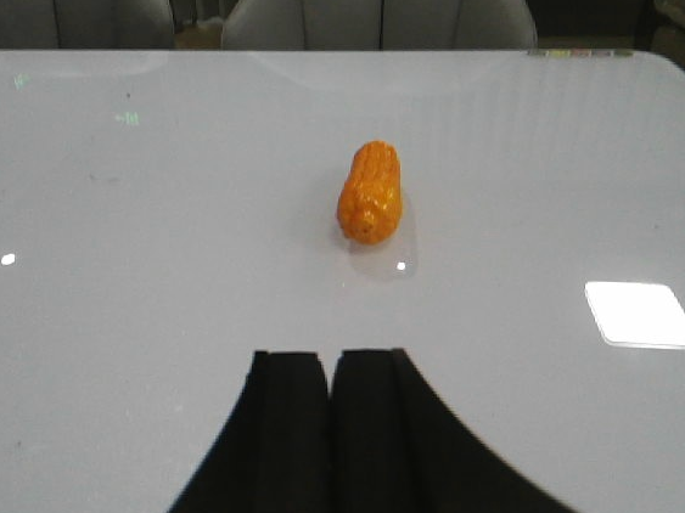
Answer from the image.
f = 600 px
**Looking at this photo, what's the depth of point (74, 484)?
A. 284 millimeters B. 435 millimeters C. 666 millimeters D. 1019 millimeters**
A. 284 millimeters

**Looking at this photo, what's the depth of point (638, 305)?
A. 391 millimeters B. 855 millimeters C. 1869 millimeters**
A. 391 millimeters

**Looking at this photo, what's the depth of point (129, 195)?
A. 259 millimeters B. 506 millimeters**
B. 506 millimeters

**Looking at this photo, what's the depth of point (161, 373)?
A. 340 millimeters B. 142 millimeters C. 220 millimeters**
A. 340 millimeters

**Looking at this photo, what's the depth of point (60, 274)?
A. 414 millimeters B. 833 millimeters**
A. 414 millimeters

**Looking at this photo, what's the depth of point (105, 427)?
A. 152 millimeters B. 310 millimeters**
B. 310 millimeters

